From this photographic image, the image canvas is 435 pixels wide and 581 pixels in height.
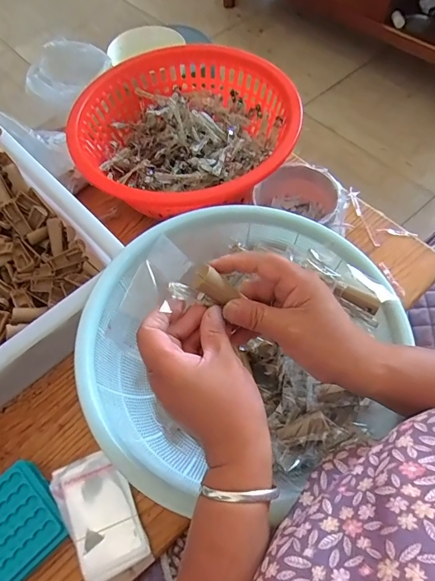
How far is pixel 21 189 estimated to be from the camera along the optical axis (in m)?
0.55

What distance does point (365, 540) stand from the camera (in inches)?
8.29

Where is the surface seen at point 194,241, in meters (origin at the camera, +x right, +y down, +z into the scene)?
(-0.028, -0.060, 0.497)

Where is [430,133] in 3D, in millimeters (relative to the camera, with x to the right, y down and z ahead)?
(754, -553, 1448)

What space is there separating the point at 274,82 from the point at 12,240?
1.440 feet

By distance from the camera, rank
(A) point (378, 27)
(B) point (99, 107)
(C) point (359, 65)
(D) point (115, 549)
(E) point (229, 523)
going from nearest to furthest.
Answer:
(E) point (229, 523) → (D) point (115, 549) → (B) point (99, 107) → (A) point (378, 27) → (C) point (359, 65)

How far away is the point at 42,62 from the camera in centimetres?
70.5

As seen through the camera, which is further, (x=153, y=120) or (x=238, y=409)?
(x=153, y=120)

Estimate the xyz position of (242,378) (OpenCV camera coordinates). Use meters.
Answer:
(0.018, 0.065, 0.304)

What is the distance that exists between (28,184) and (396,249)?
51.6 cm

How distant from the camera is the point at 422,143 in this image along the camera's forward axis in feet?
4.71

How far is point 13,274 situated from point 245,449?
1.267ft

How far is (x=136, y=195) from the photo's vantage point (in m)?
0.52

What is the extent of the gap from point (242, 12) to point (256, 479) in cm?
208.8

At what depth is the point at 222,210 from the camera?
49.0 cm

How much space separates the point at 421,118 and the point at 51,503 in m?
1.62

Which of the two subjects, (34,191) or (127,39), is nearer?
(34,191)

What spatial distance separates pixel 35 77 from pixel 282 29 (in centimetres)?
130.9

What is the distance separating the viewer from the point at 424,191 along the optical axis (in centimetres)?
134.4

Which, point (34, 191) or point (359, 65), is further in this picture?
point (359, 65)

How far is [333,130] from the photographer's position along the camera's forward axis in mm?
1475

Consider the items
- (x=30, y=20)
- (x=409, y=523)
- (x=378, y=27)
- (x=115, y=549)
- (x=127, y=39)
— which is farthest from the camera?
(x=30, y=20)

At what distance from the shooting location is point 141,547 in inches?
16.63
